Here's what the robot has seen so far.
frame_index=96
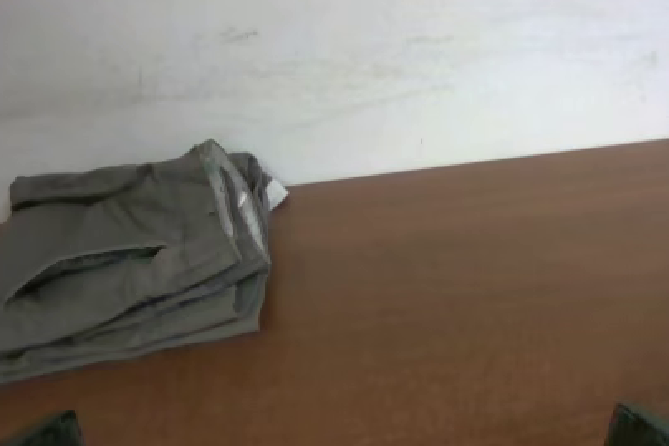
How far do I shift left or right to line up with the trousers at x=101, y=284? 18.6 centimeters to the left
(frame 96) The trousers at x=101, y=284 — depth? 40.1 centimeters
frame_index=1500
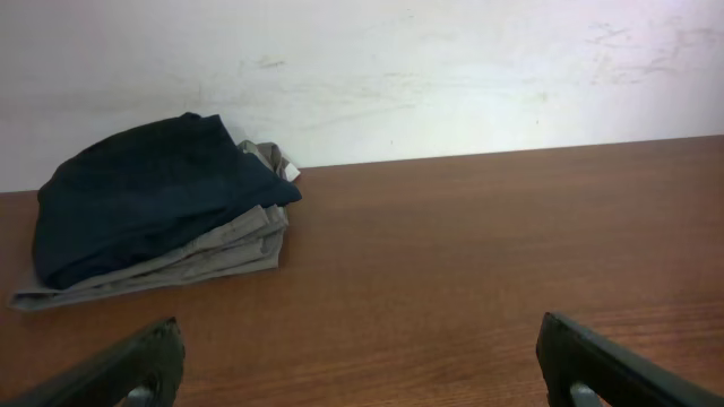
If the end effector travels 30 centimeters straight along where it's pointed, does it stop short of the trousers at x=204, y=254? nope
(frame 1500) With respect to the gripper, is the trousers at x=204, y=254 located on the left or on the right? left
